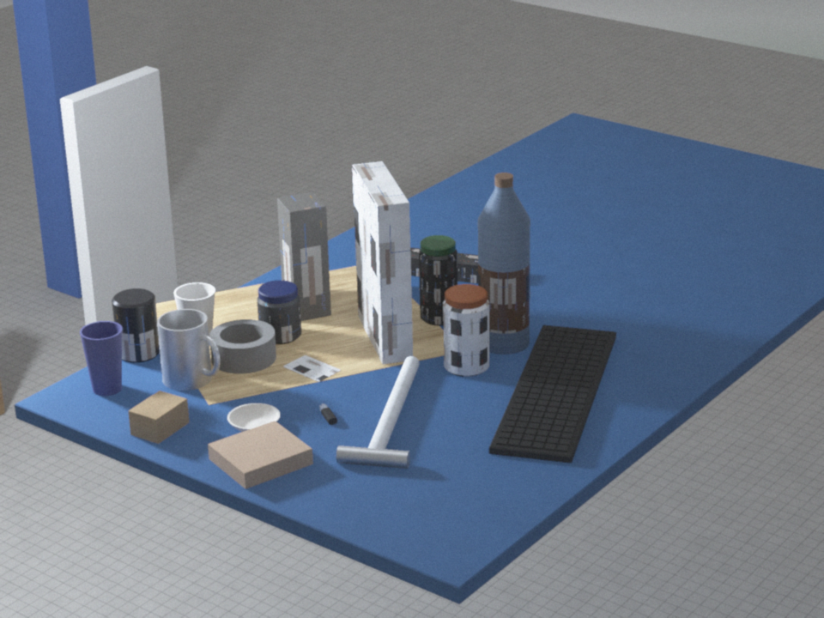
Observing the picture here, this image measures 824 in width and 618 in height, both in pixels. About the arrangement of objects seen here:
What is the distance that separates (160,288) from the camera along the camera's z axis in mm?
4681

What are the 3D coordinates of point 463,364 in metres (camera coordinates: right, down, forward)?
(0.085, 0.092, 3.039)

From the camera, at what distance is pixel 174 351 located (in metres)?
3.002

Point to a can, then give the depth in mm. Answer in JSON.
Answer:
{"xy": [136, 324], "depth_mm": 3092}

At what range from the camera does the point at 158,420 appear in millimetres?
2861

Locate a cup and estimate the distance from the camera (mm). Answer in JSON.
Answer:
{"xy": [103, 356], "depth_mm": 2983}

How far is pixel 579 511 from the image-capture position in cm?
438.2

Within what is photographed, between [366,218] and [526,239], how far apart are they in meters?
0.273

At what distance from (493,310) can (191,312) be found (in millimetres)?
509

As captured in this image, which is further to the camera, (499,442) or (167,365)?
(167,365)

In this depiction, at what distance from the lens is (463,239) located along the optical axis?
3.568m

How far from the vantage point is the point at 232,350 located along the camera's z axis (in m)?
3.063

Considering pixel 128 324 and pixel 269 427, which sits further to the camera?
pixel 128 324

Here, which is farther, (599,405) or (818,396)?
(818,396)

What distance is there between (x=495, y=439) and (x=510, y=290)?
334mm

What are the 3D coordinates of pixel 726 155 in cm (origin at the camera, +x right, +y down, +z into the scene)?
(67.8, -33.0, 393.6)

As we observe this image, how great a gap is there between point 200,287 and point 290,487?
57.9 cm

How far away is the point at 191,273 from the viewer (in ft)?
18.580

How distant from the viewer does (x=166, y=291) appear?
4.704 meters
